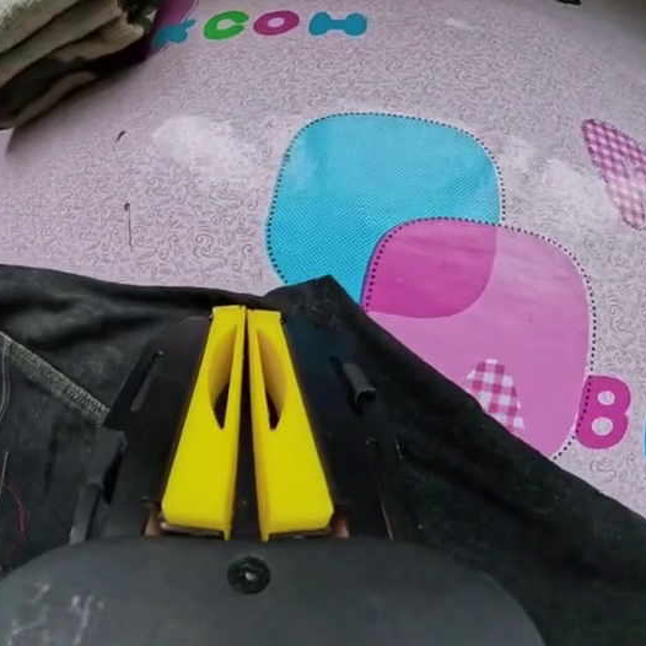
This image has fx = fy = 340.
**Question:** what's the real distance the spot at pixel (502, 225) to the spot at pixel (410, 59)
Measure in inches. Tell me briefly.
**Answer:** Approximately 6.9 inches.

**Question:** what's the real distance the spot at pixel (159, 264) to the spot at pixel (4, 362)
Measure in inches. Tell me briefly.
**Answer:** Approximately 6.4 inches.

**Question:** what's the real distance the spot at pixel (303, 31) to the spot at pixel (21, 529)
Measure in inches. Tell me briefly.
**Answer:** Approximately 21.1 inches.

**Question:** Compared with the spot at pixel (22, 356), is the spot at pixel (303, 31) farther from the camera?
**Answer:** yes

